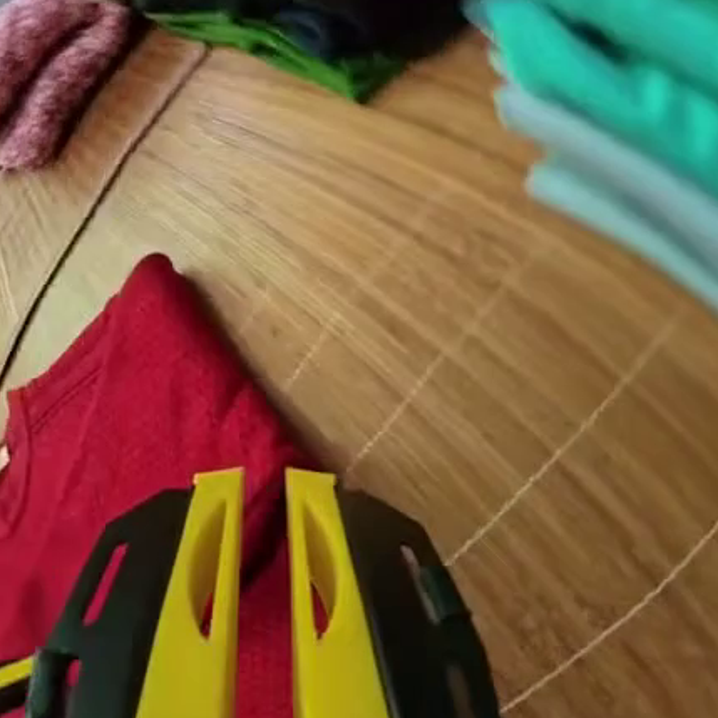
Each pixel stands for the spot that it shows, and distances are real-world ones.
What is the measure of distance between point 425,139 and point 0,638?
55.1 centimetres

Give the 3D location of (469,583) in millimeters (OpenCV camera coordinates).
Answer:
(50, 91, 182)

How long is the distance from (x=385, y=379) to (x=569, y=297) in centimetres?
9.4

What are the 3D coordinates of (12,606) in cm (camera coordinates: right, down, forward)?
(-31.7, 21.1, 30.4)

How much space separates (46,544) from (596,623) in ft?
1.279

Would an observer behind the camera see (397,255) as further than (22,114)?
No

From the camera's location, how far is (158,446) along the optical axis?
10.19 inches

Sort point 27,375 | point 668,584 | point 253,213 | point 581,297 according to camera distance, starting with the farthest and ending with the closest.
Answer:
point 27,375
point 253,213
point 581,297
point 668,584

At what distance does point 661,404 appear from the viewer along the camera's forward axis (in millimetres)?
176

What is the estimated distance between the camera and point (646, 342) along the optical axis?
187mm

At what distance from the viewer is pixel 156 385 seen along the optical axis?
0.264 meters

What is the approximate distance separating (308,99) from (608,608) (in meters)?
0.349

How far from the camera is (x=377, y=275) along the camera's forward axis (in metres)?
0.252

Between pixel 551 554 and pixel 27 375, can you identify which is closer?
pixel 551 554

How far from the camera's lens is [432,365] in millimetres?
223

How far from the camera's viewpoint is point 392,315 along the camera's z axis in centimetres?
24.0

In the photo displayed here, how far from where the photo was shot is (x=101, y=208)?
41.0cm

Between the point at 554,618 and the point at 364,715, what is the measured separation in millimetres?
144

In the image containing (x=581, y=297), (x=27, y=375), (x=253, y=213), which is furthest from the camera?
(x=27, y=375)

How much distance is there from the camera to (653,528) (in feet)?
0.527

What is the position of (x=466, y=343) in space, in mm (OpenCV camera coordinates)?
(49, -8, 220)

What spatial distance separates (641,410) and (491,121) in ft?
0.564

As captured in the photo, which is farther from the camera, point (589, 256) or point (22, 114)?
point (22, 114)
